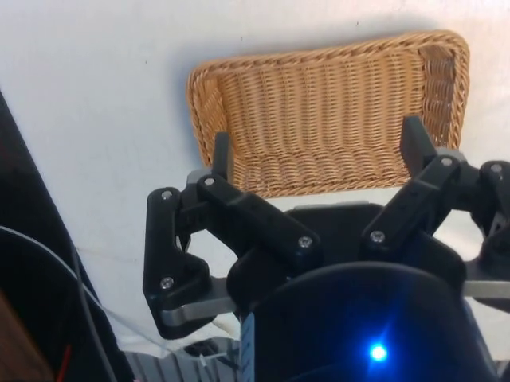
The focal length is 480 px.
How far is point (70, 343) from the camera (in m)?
1.206
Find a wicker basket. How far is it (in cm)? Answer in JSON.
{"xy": [330, 112], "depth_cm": 59.3}
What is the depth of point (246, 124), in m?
0.605
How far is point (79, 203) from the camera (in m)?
0.717
